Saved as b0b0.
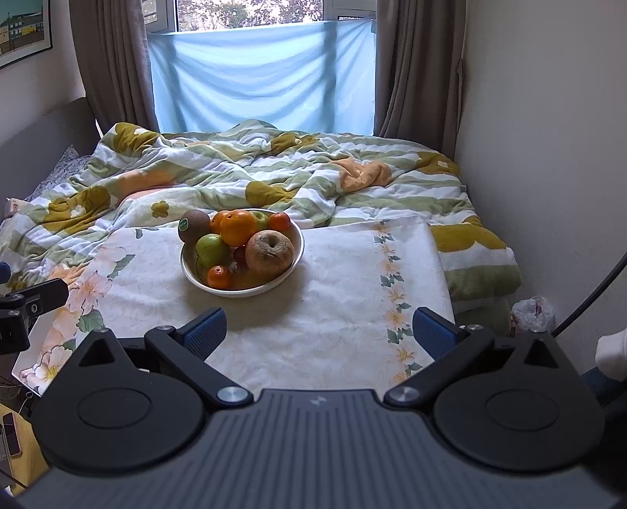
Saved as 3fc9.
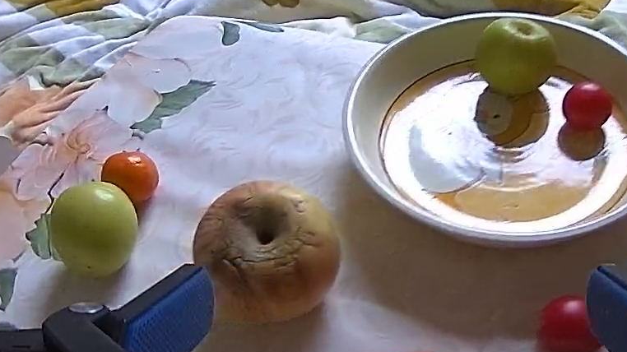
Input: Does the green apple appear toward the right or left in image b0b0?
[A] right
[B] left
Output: [B]
